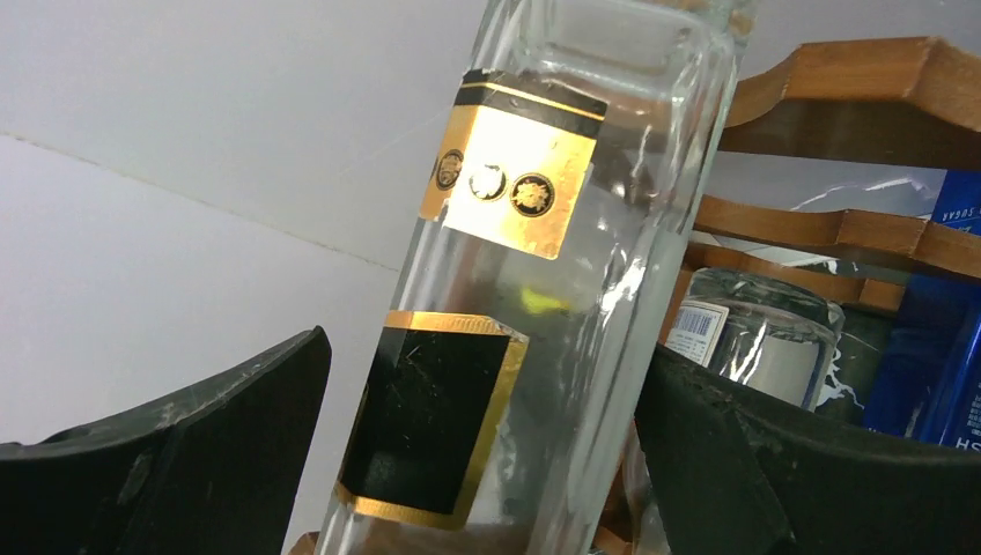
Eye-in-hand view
Operator: Tell me where the wine bottle is, measured from the fingertips: x, y, z in mm, camera axes x forward, y right, z up.
Robot: [-41, 22, 43]
Operator: Tell me the x, y, z offset in mm from the gripper's fingertips to the gold logo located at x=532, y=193, along camera axes x forward, y right, z up.
Robot: [-41, 13, 37]
